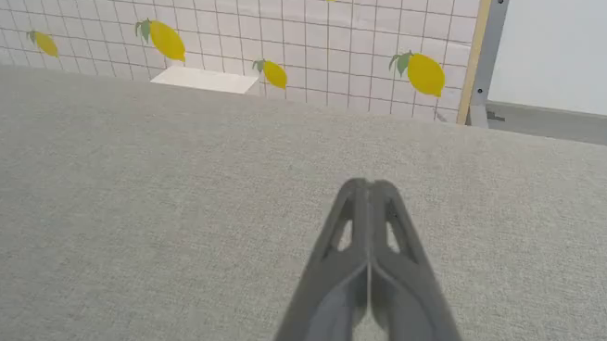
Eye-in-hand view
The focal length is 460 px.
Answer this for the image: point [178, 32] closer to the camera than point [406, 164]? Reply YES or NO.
NO.
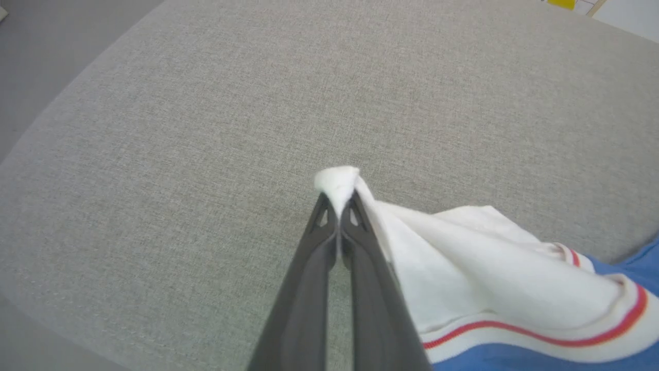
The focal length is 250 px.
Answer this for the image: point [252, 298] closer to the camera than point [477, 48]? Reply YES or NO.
YES.
